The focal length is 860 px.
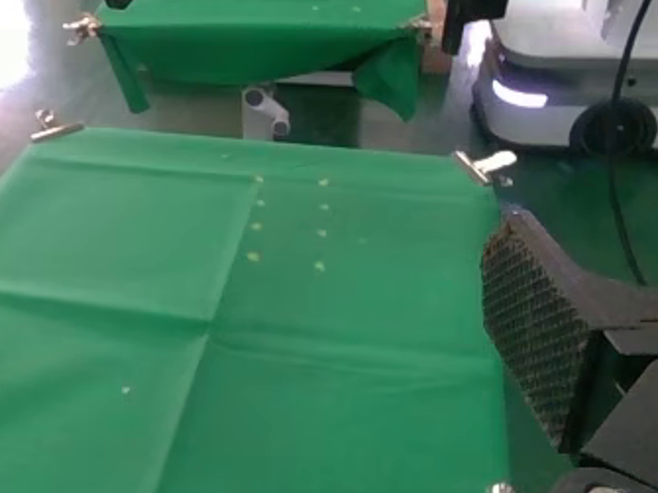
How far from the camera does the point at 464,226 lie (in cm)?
101.7

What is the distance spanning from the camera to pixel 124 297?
0.842 meters

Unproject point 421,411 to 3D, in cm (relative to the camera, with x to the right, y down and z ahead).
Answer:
(7.5, 14.2, 78.1)

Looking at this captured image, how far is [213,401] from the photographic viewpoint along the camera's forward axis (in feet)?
2.466

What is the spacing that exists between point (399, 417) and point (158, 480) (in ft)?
0.717

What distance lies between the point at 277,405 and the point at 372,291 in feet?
0.626

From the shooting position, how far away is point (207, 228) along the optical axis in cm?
95.5

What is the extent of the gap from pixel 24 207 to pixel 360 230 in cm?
38.3

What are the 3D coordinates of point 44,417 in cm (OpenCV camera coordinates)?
(-24.2, 14.7, 70.5)

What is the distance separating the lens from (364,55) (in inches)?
62.96

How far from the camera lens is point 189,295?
2.824ft

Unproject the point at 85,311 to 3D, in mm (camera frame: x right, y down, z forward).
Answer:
(-239, 65, 819)

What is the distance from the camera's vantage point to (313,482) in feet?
2.304

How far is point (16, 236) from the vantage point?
0.891 metres

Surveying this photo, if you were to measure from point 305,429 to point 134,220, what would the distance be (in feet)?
1.110

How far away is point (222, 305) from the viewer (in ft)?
2.797

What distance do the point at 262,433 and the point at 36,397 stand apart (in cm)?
19.8
